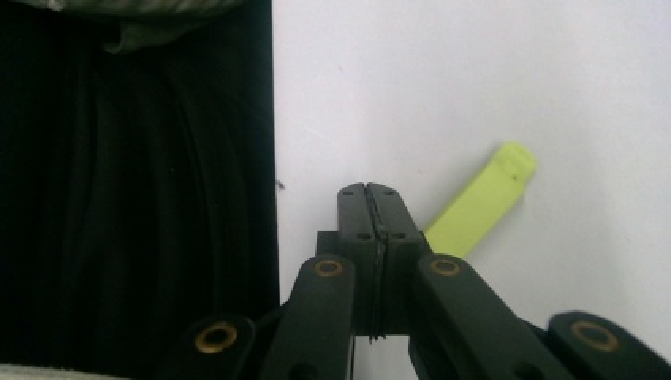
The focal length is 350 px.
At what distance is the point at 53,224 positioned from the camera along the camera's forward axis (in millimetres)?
121

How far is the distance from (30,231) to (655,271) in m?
0.20

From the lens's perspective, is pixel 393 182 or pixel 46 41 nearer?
pixel 393 182

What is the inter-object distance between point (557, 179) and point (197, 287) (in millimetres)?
142

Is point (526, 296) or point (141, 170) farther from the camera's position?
point (141, 170)

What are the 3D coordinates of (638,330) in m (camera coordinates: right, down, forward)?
(0.089, 0.041, 0.101)

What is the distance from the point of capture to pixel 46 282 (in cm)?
11.6

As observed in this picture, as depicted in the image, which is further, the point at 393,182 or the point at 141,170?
the point at 141,170

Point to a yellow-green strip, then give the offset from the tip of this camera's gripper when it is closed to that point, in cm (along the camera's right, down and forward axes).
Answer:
(478, 201), offset (3.7, -0.3, -0.3)

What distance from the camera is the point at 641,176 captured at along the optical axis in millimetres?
109

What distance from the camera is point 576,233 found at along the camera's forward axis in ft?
0.35

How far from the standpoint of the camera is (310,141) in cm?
12.3

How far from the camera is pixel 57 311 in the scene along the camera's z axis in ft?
0.38

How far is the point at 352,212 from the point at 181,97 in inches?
5.86

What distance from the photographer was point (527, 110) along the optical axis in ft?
0.38

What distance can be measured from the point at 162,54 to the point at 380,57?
0.16 meters

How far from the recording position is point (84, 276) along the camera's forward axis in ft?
0.40

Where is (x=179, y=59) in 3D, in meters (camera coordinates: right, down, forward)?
(-0.098, -0.083, 0.217)
